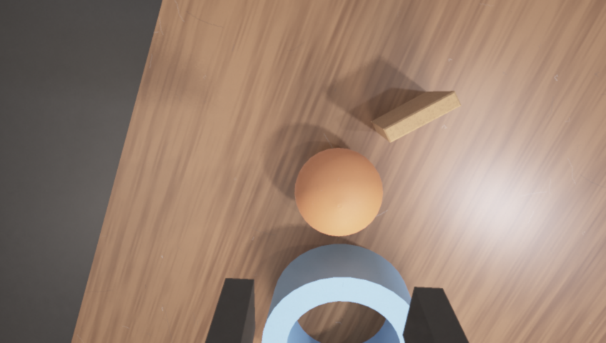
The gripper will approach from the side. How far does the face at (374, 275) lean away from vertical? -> 0°.
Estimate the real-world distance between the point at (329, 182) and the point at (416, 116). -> 5.9 centimetres.
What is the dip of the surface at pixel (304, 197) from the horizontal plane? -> 48°.
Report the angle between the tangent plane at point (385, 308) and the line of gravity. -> 90°.
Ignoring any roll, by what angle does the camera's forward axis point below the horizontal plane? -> 76°.
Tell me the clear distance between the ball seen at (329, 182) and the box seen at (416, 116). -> 1.7 centimetres.
